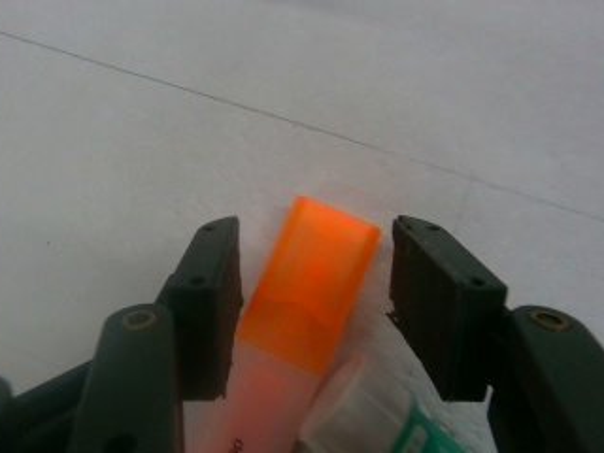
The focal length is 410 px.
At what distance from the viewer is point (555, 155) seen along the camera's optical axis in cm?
11.8

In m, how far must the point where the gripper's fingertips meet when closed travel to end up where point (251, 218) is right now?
0.021

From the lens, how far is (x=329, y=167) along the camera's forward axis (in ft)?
0.394

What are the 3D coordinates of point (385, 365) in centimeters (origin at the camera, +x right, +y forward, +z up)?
(2.3, 11.4, -3.8)

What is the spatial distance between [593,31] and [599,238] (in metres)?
0.060

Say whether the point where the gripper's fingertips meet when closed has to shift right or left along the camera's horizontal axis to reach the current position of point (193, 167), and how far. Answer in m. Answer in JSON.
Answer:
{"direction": "left", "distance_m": 0.035}

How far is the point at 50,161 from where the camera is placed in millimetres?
124

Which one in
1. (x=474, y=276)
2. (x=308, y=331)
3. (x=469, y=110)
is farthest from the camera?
(x=469, y=110)

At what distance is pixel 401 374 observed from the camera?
11.4 cm

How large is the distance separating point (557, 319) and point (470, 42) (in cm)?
8.8

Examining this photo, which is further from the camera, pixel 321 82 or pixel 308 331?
pixel 321 82

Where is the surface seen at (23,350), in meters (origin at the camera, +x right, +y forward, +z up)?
(-0.083, 0.118, -0.037)

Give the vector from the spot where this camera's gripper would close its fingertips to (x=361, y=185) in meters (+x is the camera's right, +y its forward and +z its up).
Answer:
(0.014, 0.006, 0.018)

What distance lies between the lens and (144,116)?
124 millimetres

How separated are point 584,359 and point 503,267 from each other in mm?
59

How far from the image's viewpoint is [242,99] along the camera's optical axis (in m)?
0.123

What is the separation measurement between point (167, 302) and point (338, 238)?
4.7 centimetres

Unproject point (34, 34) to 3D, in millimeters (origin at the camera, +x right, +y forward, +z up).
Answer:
(-87, 128, 63)

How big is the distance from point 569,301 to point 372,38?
0.092 meters

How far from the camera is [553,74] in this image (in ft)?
0.395

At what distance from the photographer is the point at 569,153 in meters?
0.118

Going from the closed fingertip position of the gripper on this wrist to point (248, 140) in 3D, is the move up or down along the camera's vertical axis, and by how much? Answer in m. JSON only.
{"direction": "up", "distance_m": 0.032}

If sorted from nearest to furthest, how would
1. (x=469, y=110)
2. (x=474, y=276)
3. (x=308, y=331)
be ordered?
(x=474, y=276), (x=308, y=331), (x=469, y=110)

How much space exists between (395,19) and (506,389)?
0.344 ft

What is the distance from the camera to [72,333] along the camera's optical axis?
118mm
